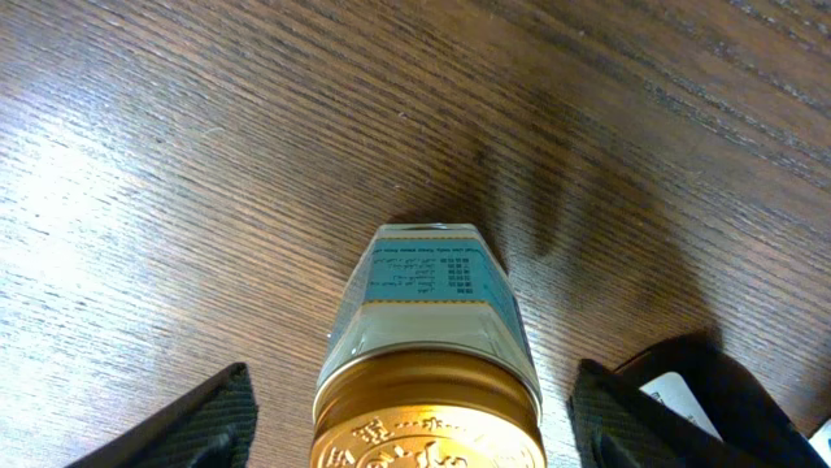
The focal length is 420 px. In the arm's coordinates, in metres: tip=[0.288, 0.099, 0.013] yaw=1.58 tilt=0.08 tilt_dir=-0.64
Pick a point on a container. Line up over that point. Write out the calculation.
Container: at (429, 398)
Going straight down, the gripper lands at: (419, 311)
Error right in the picture ~ 0.003 m
Error up in the picture ~ 0.019 m (measured in the arm's xy plane; from this camera angle, the point appears below the landing spot)
Picture right, in the arm's axes = (cos(yaw), sin(yaw)) = (cos(1.58), sin(1.58)) = (-0.009, 1.000)
Picture up, in the arm's axes = (-sin(yaw), cos(yaw)) = (-1.000, -0.009)
Move = error right * picture right + error up * picture up = 0.003 * (-0.009, 1.000) + 0.019 * (-1.000, -0.009) = (-0.019, 0.003) m
New position = tip + move = (0.288, 0.099) + (-0.019, 0.003) = (0.269, 0.102) m
Length of the move = sqrt((-0.019)**2 + 0.003**2) = 0.019 m
Lined up to begin with (within 0.02 m)? 0.019 < 0.02, so yes
